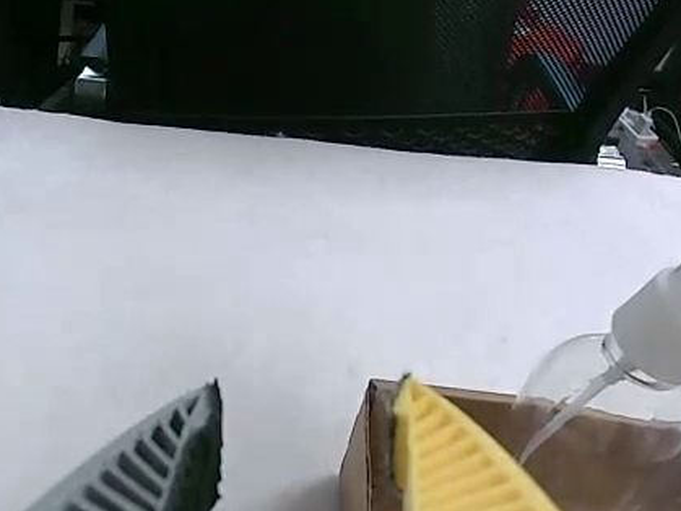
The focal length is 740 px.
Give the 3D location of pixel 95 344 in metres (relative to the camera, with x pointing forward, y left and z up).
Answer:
(0.297, 0.101, -0.037)

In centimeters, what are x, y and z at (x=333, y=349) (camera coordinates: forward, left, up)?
(31.6, 0.3, -4.0)

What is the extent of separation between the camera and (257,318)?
0.320 metres

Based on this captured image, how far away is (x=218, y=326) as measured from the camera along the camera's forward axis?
0.313 m

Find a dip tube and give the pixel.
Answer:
(564, 414)

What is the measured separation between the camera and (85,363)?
290 millimetres

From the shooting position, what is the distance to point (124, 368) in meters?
0.291

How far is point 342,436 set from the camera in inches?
11.33

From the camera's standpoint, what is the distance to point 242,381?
295mm

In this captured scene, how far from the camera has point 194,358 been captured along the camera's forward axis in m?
0.300

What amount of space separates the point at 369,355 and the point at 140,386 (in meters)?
0.097

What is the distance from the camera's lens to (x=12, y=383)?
277mm
